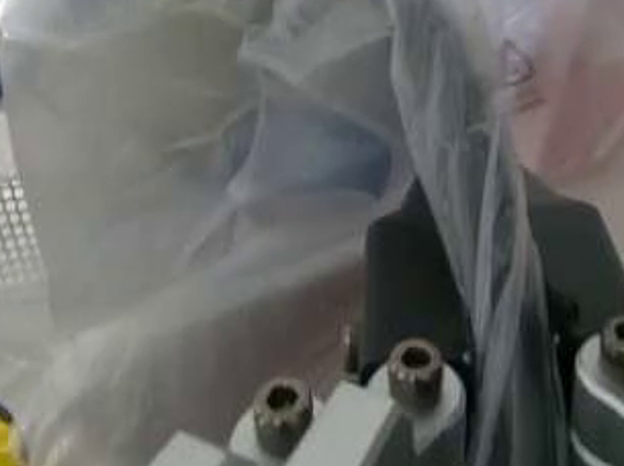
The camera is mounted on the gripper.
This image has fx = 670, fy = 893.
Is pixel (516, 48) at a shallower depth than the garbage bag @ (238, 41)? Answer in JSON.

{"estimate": false}

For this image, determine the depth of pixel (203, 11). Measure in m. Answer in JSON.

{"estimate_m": 0.155}

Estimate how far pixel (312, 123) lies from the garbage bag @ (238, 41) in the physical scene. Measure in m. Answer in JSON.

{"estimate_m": 0.022}

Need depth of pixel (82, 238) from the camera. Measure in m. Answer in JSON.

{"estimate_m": 0.184}

